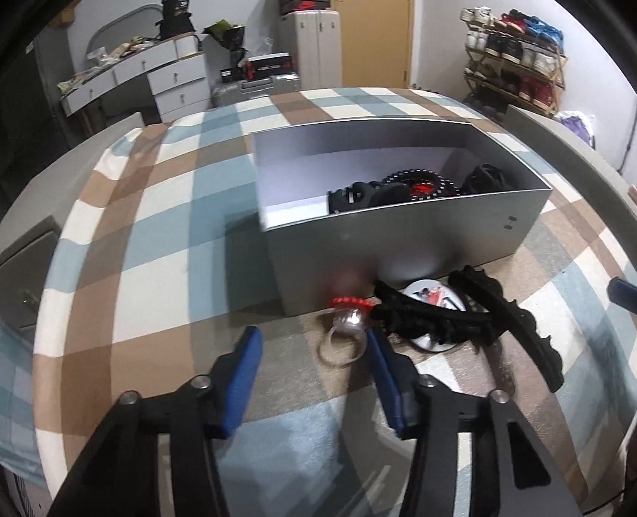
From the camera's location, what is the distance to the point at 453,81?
59.46 inches

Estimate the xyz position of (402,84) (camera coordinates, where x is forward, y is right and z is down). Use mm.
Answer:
(1944, 804, -1674)

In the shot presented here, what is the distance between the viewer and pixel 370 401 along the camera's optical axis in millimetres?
105

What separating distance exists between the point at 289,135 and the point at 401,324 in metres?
0.13

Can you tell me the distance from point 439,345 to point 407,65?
2.62m

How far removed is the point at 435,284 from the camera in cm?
13.7

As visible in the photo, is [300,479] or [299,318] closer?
[300,479]

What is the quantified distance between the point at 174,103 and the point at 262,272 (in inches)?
63.45

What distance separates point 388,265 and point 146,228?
202mm

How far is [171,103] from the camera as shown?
3.753ft

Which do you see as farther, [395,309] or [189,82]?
[189,82]

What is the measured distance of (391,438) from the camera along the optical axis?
0.09 m

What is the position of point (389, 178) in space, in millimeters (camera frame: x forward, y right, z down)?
(193, 57, -65)

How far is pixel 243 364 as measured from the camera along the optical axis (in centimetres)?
8.4

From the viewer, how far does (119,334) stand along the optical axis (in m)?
0.13

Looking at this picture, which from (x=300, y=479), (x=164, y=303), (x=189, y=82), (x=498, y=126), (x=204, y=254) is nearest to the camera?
(x=300, y=479)

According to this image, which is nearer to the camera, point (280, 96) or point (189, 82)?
point (280, 96)

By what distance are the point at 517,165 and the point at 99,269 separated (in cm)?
34.7

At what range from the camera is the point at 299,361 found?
0.393 feet

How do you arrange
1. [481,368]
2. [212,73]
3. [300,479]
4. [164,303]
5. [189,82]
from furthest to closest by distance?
[212,73]
[189,82]
[164,303]
[481,368]
[300,479]

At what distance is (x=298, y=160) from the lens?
6.58 inches

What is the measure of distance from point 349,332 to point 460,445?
3.34 inches

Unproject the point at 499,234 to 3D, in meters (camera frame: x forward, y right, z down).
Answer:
(0.130, 0.112, -0.016)
